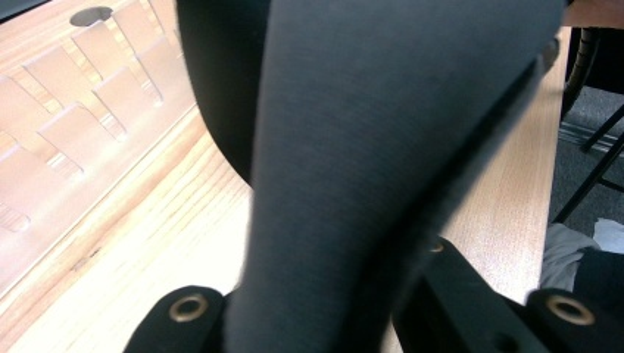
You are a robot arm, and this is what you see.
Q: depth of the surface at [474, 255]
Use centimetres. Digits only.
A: 19.3
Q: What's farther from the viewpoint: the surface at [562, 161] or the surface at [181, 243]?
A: surface at [562, 161]
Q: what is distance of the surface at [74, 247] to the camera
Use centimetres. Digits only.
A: 20.4
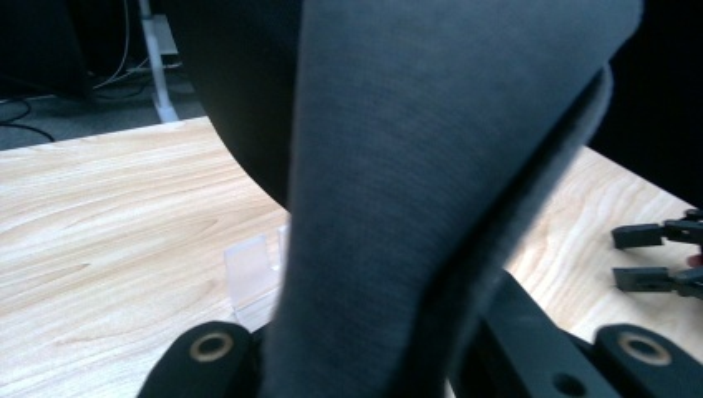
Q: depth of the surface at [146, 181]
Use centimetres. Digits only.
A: 34.2
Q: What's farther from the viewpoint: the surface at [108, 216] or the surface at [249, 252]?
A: surface at [108, 216]
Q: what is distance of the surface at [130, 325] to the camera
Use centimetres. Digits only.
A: 24.0
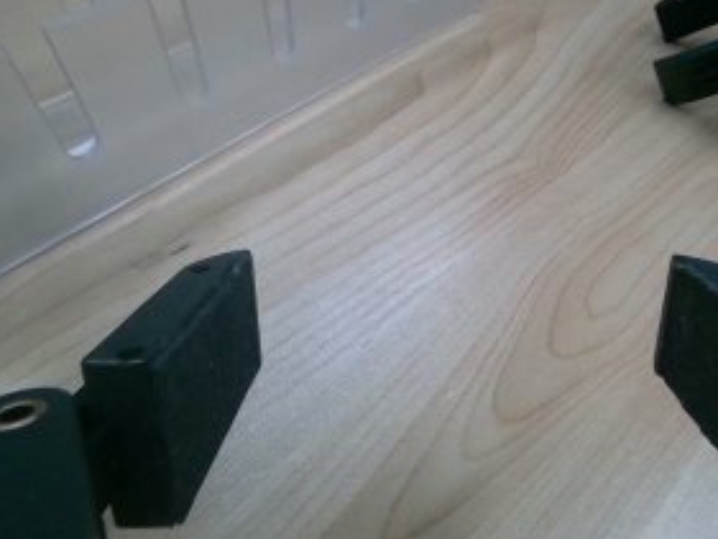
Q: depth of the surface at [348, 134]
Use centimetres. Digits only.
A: 22.4
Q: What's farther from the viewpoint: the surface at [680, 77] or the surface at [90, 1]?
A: surface at [680, 77]
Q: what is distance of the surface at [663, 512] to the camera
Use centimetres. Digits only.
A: 14.1
